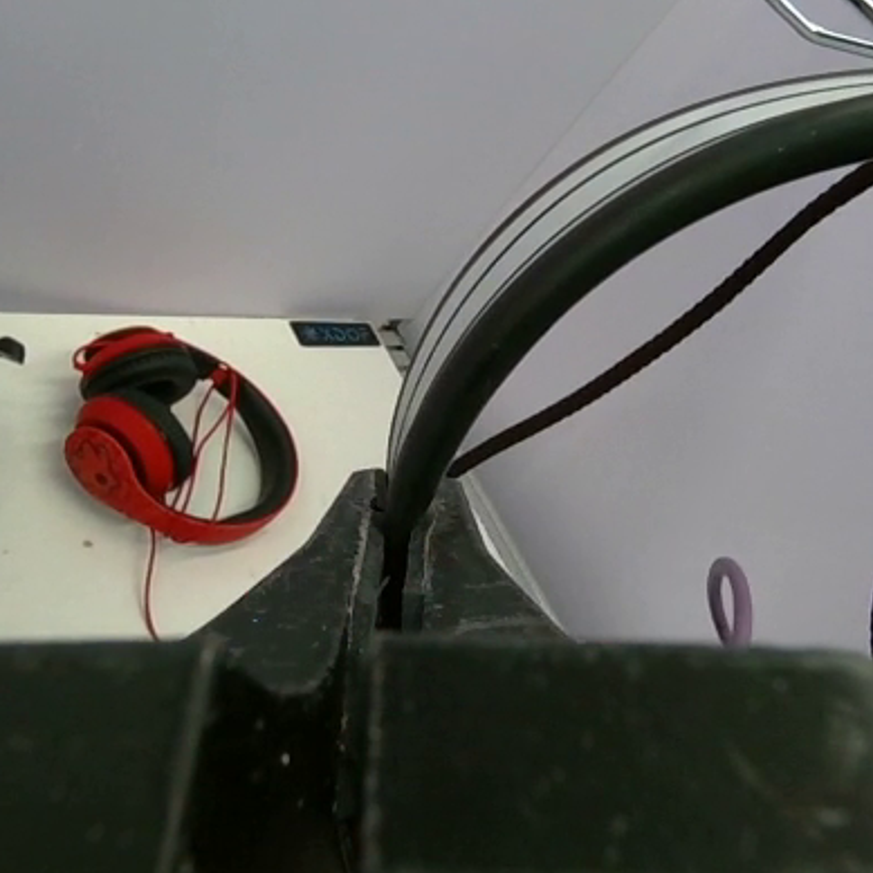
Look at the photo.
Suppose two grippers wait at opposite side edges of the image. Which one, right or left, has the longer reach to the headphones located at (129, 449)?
Right
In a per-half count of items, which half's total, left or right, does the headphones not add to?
Right
